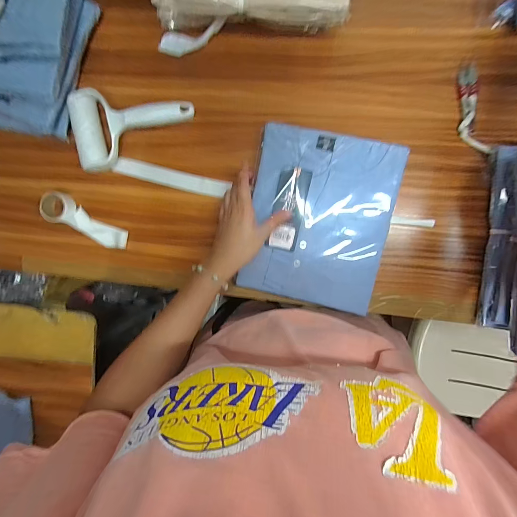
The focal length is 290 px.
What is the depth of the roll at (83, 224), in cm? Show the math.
Opposite edges: (40, 200), (127, 239)
Real size ≈ 15.8 cm
Size in pixels = √((127 − 40)² + (239 − 200)²) = 95 px
Depth = focal length × real size / size in pixels = 290 × 15.8 / 95 = 48.2 cm
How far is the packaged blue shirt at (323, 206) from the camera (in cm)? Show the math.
Opposite edges: (338, 134), (299, 300)
Real size ≈ 25.2 cm
Size in pixels = √((338 − 299)² + (300 − 134)²) = 171 px
Depth = focal length × real size / size in pixels = 290 × 25.2 / 171 = 42.7 cm
